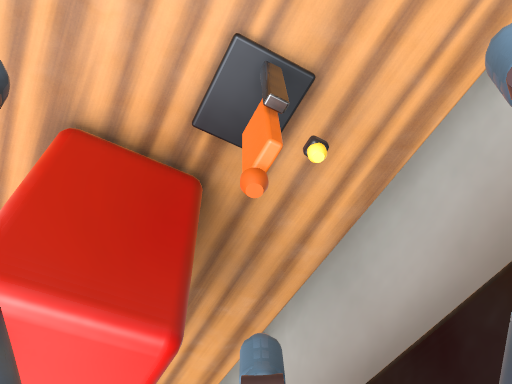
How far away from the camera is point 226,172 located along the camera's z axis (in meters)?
0.59

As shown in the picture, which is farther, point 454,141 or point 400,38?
point 454,141

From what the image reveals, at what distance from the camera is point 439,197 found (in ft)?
2.06

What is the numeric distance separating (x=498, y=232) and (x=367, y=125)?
20.6cm

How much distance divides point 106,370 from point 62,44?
359 mm

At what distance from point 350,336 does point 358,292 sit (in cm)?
7.4

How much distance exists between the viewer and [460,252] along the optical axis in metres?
0.55

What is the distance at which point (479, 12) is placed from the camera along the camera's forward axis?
0.48m

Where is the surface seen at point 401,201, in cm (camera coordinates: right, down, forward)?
(24.3, 1.6, 70.8)

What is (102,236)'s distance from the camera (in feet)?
1.38

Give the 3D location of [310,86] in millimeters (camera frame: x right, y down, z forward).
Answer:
(66, -128, 514)

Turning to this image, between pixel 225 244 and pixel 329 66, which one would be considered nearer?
pixel 329 66

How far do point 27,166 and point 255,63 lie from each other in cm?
34.4

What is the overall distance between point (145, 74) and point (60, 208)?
0.19 metres

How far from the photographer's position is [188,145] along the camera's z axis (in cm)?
56.9

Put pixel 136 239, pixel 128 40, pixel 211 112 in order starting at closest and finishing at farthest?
pixel 136 239, pixel 128 40, pixel 211 112

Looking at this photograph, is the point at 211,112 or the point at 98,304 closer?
the point at 98,304

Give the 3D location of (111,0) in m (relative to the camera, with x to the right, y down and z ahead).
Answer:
(-0.158, -0.209, 0.463)

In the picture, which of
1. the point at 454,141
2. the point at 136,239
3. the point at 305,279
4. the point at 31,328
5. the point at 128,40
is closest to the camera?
the point at 31,328

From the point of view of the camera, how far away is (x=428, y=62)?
0.51m

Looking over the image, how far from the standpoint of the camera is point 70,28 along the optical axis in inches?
18.83

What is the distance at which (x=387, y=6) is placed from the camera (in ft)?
1.56

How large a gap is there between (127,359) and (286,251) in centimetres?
35.6
